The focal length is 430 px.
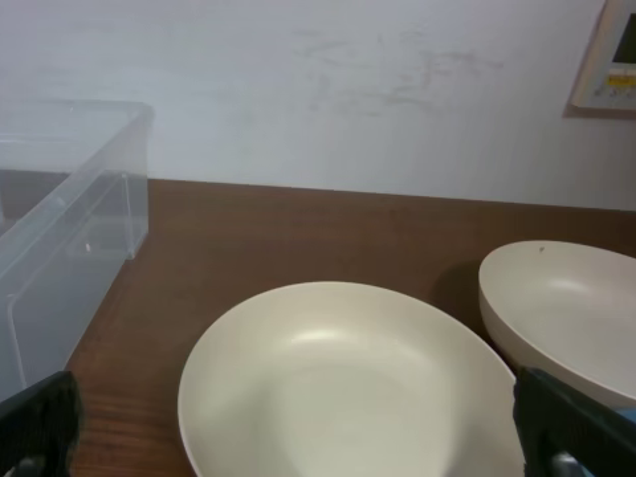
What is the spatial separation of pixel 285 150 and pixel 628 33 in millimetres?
442

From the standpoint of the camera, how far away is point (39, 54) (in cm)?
53.3

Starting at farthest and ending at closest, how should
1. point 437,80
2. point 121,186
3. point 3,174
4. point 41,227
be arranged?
point 437,80, point 3,174, point 121,186, point 41,227

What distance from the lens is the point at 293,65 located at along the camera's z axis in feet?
1.814

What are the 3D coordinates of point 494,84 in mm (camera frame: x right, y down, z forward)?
(228, -200, 571)

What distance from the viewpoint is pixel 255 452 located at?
263 mm

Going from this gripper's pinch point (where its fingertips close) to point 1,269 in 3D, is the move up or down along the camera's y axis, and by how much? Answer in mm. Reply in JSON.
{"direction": "up", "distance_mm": 20}

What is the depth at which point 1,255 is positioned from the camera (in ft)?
0.643

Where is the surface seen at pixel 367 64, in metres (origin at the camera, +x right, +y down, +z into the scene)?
(0.063, -0.224, 0.555)

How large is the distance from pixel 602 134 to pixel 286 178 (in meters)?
0.433

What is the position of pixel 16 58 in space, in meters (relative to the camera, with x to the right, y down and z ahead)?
(-0.397, -0.237, 0.534)

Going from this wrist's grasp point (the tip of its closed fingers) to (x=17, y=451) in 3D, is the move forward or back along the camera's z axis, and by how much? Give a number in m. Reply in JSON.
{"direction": "back", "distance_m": 0.022}

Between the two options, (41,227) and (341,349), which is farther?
(341,349)

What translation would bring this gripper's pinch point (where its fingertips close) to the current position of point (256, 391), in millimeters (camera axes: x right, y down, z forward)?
(-37, 73, 206)

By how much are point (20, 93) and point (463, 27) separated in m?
0.587

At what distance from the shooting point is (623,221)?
620mm

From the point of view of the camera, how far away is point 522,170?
62.8 centimetres

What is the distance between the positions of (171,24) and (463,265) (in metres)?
0.455

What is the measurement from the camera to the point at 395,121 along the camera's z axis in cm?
59.0

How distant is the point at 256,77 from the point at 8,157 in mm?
308

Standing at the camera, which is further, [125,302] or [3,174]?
[3,174]

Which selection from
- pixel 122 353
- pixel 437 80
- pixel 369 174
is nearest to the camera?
pixel 122 353

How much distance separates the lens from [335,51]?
0.546m

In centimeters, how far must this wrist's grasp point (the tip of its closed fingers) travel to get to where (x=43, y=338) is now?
22.9

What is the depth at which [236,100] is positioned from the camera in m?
0.570

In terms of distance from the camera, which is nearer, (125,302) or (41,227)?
(41,227)

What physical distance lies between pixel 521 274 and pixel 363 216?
0.659 feet
